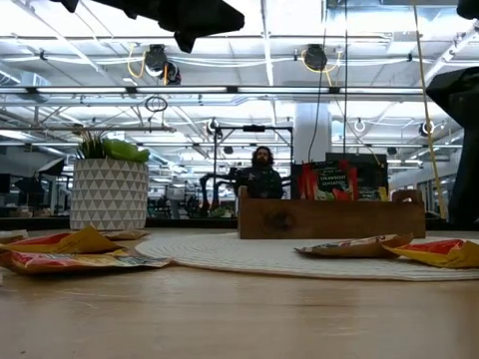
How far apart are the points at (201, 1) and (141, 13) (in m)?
0.075
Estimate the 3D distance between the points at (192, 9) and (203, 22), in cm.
1.8
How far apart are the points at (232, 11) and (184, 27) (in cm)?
7.0
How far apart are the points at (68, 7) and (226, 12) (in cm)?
18.6
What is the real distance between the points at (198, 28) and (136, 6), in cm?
7.1
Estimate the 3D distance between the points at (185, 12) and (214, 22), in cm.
3.4
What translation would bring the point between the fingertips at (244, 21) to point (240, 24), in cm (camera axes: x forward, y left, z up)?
0.4, 0.5, -0.2
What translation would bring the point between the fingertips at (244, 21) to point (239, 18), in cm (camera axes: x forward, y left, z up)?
-1.0, 0.5, -0.1
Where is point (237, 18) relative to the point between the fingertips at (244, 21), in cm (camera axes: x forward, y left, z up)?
-1.1, 0.8, -0.2
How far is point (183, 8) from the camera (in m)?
0.359
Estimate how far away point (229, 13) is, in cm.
38.2
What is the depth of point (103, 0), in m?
0.380
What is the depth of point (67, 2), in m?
0.377
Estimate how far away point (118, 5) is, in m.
0.382
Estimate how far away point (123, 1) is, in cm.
37.0
